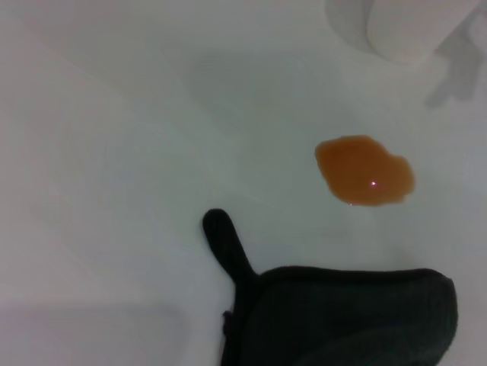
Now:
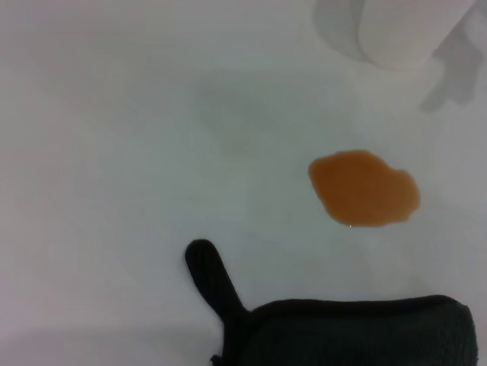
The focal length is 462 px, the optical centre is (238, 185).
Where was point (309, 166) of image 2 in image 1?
[315, 148]
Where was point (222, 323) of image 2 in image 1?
[234, 284]
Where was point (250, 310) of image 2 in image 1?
[259, 274]
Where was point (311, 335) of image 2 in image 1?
[313, 297]
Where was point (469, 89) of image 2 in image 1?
[466, 85]
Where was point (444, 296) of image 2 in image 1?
[431, 269]
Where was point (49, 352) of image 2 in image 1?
[80, 301]
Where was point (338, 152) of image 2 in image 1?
[343, 137]
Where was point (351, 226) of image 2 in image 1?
[351, 204]
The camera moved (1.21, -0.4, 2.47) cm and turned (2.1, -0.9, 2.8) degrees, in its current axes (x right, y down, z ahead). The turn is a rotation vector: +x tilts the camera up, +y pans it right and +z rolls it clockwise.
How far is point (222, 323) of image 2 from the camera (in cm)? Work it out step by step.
Same point in image 1: (234, 284)
Lens distortion: small
With the camera's turn undone = (234, 284) rotated by (-2.1, 0.9, -2.8) degrees = (247, 302)
Parallax in x = 247 − 222 = 25 px
Pixels from centre = 247 − 238 = 9 px
Depth = (focal length × move right − pixels from centre × move ahead) ÷ parallax = (462 × 1.21 − 9 × 2.47) ÷ 25 = (559.02 − 22.23) ÷ 25 = 536.79 ÷ 25 = 21.5 cm
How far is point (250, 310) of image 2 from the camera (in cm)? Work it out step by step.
Same point in image 1: (259, 274)
Lens distortion: small
With the camera's turn undone = (259, 274) rotated by (-2.1, 0.9, -2.8) degrees = (271, 290)
Parallax in x = 271 − 250 = 21 px
Pixels from centre = 271 − 238 = 33 px
Depth = (focal length × move right − pixels from centre × move ahead) ÷ parallax = (462 × 1.21 − 33 × 2.47) ÷ 21 = (559.02 − 81.51) ÷ 21 = 477.51 ÷ 21 = 22.7 cm
